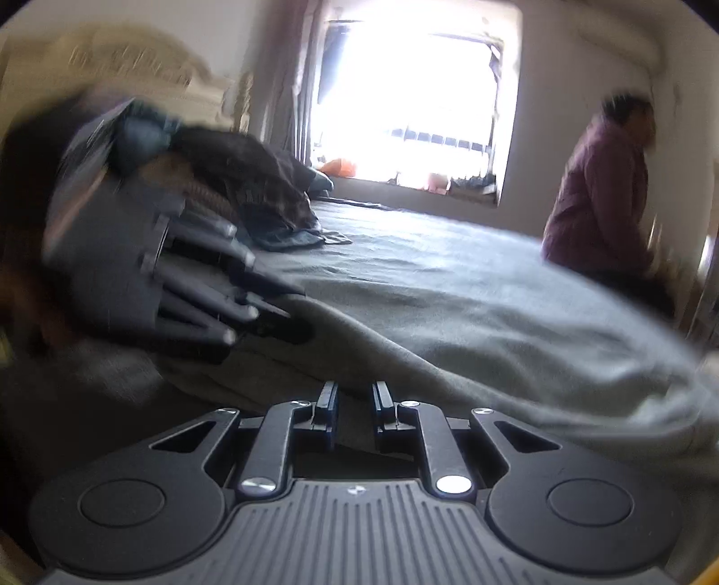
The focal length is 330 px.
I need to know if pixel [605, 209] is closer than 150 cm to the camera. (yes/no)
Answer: yes
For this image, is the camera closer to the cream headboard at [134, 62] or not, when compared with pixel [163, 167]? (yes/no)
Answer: no
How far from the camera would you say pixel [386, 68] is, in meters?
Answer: approx. 2.40 m
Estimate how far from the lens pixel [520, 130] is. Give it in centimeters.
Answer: approx. 192 cm
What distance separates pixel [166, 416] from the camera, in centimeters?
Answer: approx. 18 cm
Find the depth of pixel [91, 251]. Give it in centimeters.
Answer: approx. 12 cm
